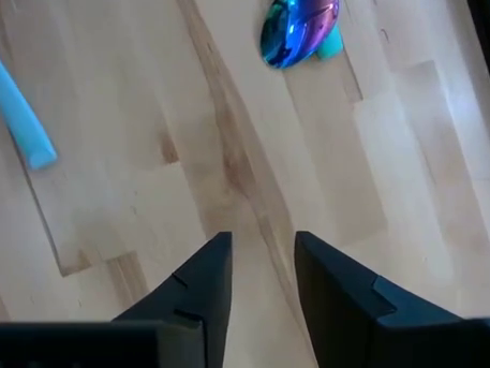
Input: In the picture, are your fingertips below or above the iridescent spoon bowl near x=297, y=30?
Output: Below.
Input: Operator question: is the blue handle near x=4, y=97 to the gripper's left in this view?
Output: Yes.
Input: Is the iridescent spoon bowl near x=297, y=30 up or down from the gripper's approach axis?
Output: up
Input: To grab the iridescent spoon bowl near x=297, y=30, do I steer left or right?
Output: right
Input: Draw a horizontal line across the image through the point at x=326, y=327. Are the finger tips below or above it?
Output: Above.
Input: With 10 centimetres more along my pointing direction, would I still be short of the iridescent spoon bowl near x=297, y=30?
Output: Yes.
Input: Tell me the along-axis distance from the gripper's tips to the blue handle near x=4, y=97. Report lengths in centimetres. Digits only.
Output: 10.8
